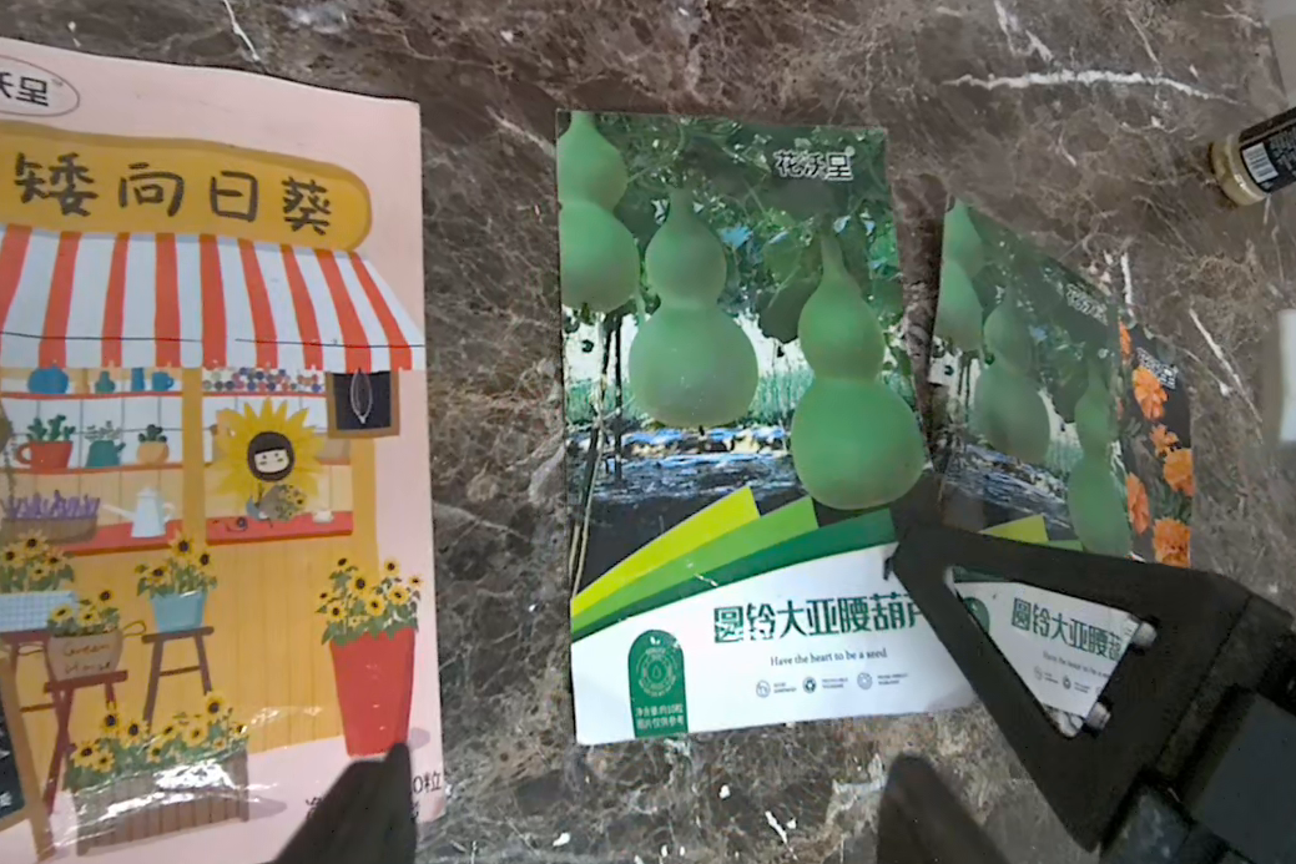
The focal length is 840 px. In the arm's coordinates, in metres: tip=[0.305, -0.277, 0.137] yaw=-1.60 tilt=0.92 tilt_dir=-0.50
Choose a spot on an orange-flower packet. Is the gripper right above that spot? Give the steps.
Orange-flower packet: pixel (1163, 441)
Spot straight below the gripper: (365, 721)
Gap right in the image ≈ 0.351 m
Gap up in the image ≈ 0.094 m
Image right, in the arm's axes = (cos(yaw), sin(yaw)) = (cos(-1.60), sin(-1.60)) = (-0.029, -1.000)
Image up, in the arm's axes = (-sin(yaw), cos(yaw)) = (1.000, -0.029)
Move = gap right * image right + gap up * image up = 0.351 * (-0.029, -1.000) + 0.094 * (1.000, -0.029) = (0.084, -0.354) m
Target = tip + move = (0.305, -0.277) + (0.084, -0.354) = (0.389, -0.631) m
Length of the move = sqrt(0.084^2 + (-0.354)^2) = 0.364 m
Lined up (within 0.02 m)? 0.364 >= 0.02, so no
